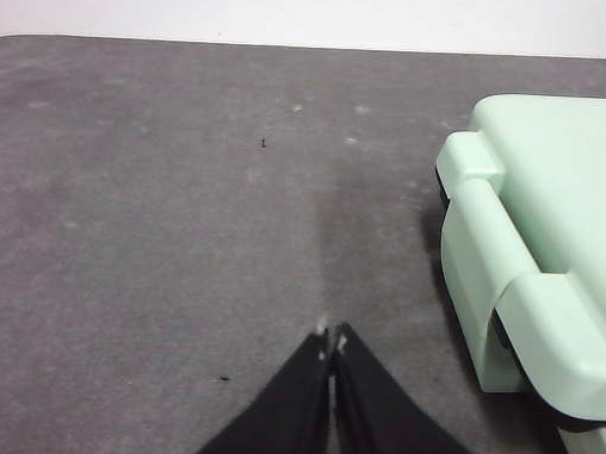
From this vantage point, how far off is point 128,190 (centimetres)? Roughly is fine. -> ~39cm
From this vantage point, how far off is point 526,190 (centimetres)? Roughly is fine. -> ~24cm
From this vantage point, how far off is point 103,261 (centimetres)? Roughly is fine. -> ~32cm
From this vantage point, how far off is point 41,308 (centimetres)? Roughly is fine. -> ~29cm
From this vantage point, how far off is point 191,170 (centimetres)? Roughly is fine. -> ~41cm
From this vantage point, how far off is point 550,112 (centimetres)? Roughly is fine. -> ~30cm
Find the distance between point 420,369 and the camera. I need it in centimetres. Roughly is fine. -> ~26cm
